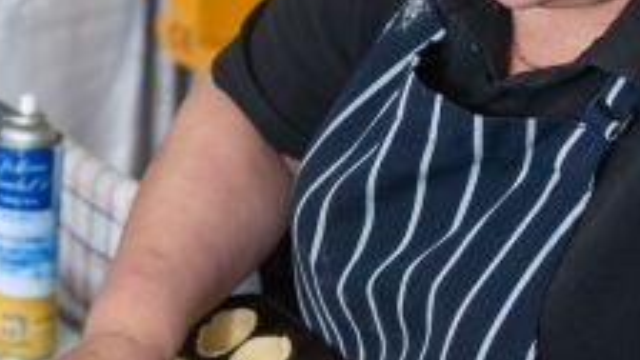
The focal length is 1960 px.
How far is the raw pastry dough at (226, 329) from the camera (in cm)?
152.0
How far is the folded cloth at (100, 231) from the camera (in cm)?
203.5
